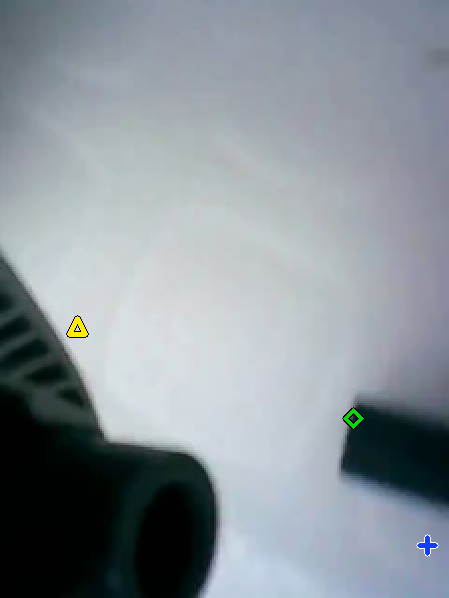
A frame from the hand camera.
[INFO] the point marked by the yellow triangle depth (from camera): 22.9 cm.
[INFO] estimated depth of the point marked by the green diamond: 24.6 cm.
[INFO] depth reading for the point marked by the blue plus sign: 24.4 cm.
